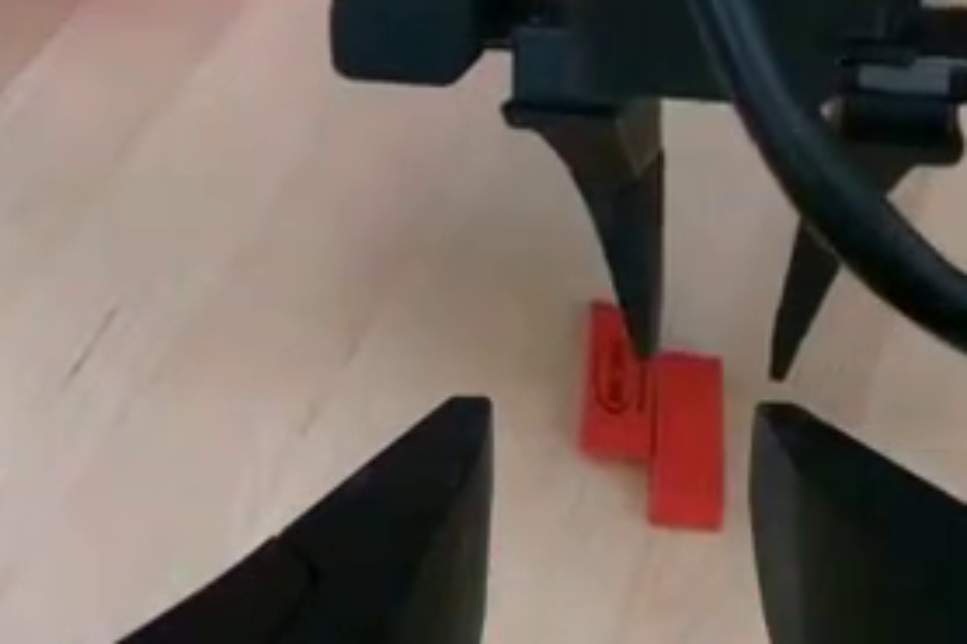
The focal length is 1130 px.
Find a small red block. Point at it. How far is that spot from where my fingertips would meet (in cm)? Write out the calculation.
Where the fingertips would meet: pixel (615, 448), depth: about 11.0 cm
Small red block: pixel (690, 377), depth: about 32.4 cm
Ahead = object depth - fingertip depth = 32.4 - 11.0 = 21.4 cm
Right of the fingertips: about 4.1 cm
Down from the fingertips: about 1.7 cm
Straight-line distance = sqrt(ahead^2 + right^2 + down^2) = sqrt(21.4^2 + 4.1^2 + 1.7^2) = 21.9 cm
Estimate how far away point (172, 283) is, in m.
0.327
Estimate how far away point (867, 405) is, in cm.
33.3
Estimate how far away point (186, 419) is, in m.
0.305
